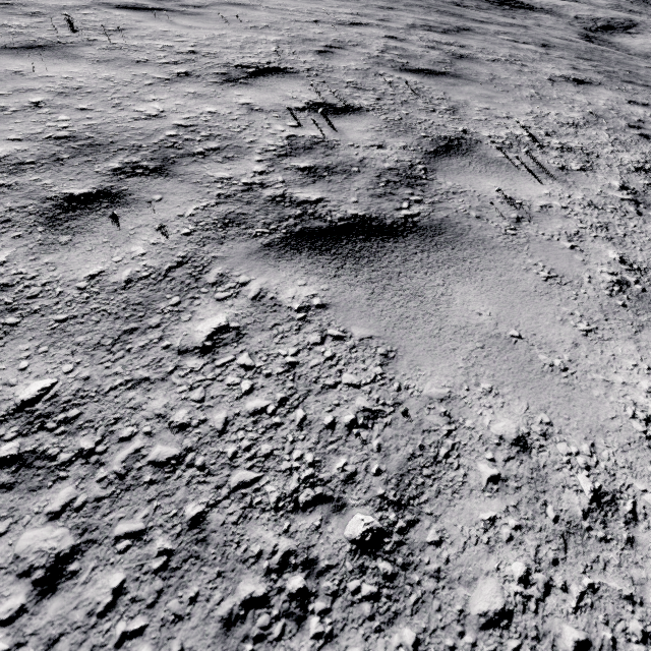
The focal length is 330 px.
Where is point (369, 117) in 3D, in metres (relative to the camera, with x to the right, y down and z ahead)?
(0.41, -1.93, 3.02)

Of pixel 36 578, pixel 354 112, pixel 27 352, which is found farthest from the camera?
pixel 354 112

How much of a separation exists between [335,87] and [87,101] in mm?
2262

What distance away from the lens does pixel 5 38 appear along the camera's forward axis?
3309 mm

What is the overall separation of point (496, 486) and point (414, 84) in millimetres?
4523

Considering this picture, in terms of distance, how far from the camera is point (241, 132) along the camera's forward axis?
2422mm

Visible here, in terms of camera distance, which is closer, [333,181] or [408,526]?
[408,526]

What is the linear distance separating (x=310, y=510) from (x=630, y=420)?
1.25 metres

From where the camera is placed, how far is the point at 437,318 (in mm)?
1446

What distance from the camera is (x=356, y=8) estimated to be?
25.6 feet

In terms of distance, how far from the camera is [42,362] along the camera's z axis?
1100 mm

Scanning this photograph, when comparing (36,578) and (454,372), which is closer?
(36,578)

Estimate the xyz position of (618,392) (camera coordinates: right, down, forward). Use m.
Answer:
(1.18, 0.27, 1.31)

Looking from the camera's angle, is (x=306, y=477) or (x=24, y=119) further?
(x=24, y=119)

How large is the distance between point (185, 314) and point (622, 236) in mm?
2745

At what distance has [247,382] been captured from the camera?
114cm

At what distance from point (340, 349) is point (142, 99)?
2783 mm

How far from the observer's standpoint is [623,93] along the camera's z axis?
5727 millimetres

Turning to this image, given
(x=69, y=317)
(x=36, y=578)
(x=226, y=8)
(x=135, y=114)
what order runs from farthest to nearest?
(x=226, y=8), (x=135, y=114), (x=69, y=317), (x=36, y=578)

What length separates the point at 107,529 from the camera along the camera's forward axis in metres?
0.84

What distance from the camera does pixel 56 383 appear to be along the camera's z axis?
106cm

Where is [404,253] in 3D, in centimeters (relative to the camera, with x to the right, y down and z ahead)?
(42, -38, 173)

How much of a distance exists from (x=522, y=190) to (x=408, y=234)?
1.27 m
